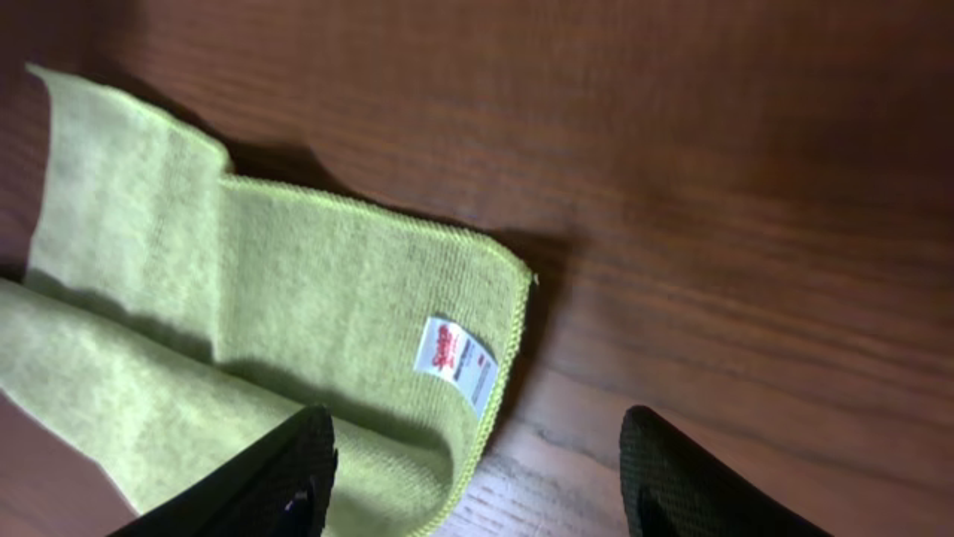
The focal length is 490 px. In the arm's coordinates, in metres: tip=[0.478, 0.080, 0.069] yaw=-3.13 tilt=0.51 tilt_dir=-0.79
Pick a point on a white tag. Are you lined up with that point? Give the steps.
White tag: at (455, 358)
Spot straight below the gripper: (557, 349)
Error right in the image ≈ -0.037 m
Error up in the image ≈ -0.007 m
Image right, in the arm's axes = (cos(yaw), sin(yaw)) = (cos(-3.13), sin(-3.13)) = (-1.000, -0.012)
Image up, in the arm's axes = (-sin(yaw), cos(yaw)) = (0.012, -1.000)
Move = error right × image right + error up × image up = -0.037 × (-1.000, -0.012) + (-0.007) × (0.012, -1.000) = (0.037, 0.007) m
Target = tip + move = (0.478, 0.080) + (0.037, 0.007) = (0.515, 0.087) m
Length of the move = √(0.037² + 0.007²) = 0.038 m
Lined up (within 0.02 m)? 0.038 ≥ 0.02, so no
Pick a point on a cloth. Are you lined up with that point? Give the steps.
Cloth: at (230, 296)
Spot straight below the gripper: (557, 349)
Error right in the image ≈ -0.152 m
Error up in the image ≈ 0.012 m
Image right, in the arm's axes = (cos(yaw), sin(yaw)) = (cos(-3.13), sin(-3.13)) = (-1.000, -0.012)
Image up, in the arm's axes = (-sin(yaw), cos(yaw)) = (0.012, -1.000)
Move = error right × image right + error up × image up = -0.152 × (-1.000, -0.012) + 0.012 × (0.012, -1.000) = (0.152, -0.010) m
Target = tip + move = (0.478, 0.080) + (0.152, -0.010) = (0.630, 0.070) m
Length of the move = √(0.152² + (-0.010)²) = 0.152 m
Lined up (within 0.02 m)? 0.152 ≥ 0.02, so no
